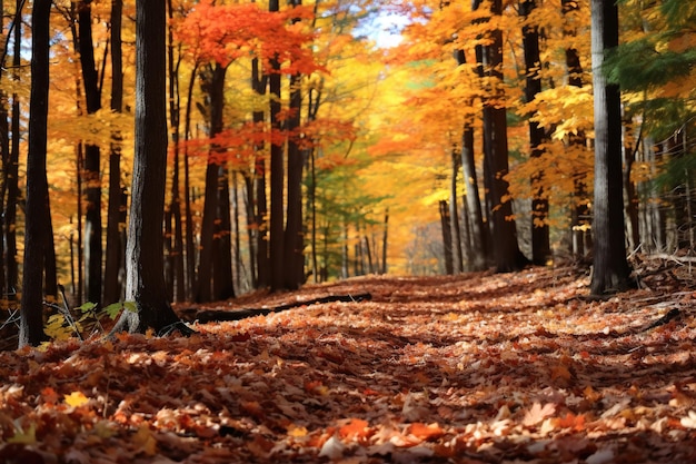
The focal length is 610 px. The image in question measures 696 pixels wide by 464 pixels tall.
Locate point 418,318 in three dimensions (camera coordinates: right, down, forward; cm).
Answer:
(119, 147, 1038)

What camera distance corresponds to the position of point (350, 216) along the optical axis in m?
27.9

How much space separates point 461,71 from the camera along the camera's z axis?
16500 mm

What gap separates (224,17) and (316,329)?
899 cm

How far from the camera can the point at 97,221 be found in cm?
1433

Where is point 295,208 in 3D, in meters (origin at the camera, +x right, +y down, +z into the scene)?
(-1.58, -0.70, 18.39)

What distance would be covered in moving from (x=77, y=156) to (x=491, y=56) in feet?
43.1

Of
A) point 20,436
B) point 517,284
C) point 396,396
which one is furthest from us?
point 517,284

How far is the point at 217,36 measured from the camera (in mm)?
14539

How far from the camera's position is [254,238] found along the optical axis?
92.1 ft

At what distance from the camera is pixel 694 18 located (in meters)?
8.66

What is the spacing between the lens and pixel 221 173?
20.5m

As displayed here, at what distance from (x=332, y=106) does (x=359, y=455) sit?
25.1 m

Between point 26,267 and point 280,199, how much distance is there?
31.0ft

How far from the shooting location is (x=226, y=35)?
14.7 meters

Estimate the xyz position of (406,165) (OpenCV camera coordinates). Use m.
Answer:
(2.68, -3.07, 28.20)

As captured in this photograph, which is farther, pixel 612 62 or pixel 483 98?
pixel 483 98

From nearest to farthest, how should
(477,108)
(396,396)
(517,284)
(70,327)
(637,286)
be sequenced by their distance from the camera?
(396,396) < (70,327) < (637,286) < (517,284) < (477,108)

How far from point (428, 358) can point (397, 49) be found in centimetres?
1326

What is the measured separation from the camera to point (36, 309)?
7.93m

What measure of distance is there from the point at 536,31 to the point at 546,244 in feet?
18.3

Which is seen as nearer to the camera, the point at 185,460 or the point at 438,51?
the point at 185,460
